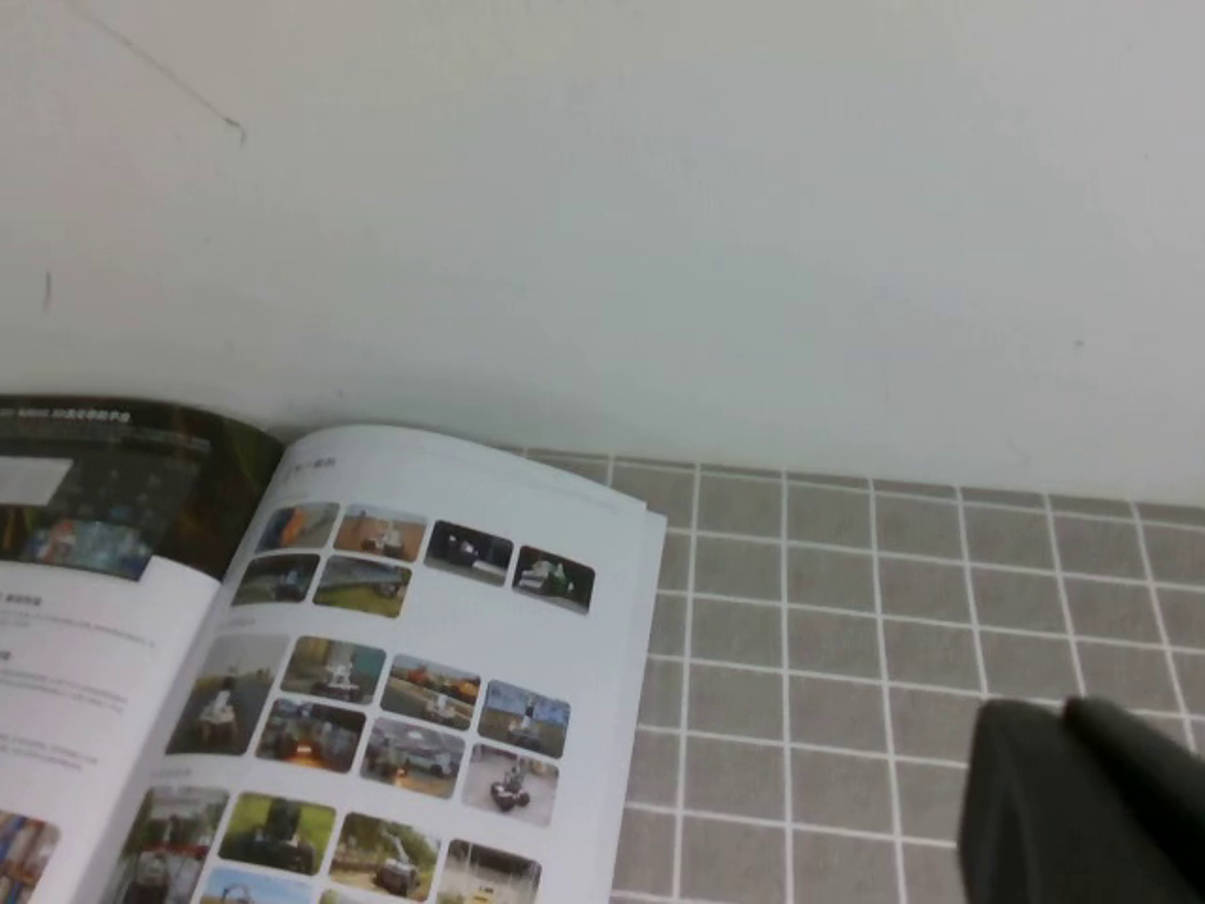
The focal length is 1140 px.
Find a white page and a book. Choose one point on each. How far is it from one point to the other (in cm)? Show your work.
White page: pixel (475, 626), depth ≈ 52.9 cm
Book: pixel (328, 667), depth ≈ 50.0 cm
Gap in the image plane ≈ 6.2 cm
Depth gap = 52.9 − 50.0 = 2.9 cm
Straight-line distance = √(gap in the image plane² + depth gap²) = √(6.2² + 2.9²) = 6.8 cm
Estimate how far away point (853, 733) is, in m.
0.538
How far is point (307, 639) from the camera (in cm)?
50.8
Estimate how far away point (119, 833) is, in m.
0.468
